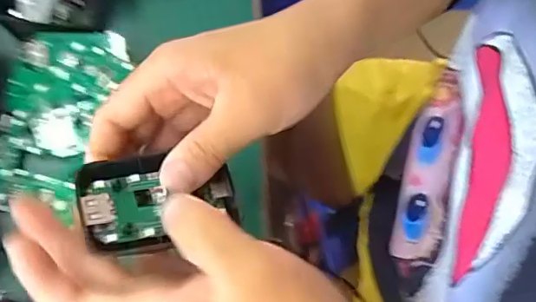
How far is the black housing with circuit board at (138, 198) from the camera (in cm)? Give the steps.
Opposite edges: (78, 213), (234, 191)
Real size ≈ 7.1 cm
Size in the image = sqrt((234 - 78)^2 + (213 - 191)^2) = 158 px
Focal length ≈ 500 px
Distance = focal length * real size / size in the image = 500 * 7.1 / 158 = 22.5 cm
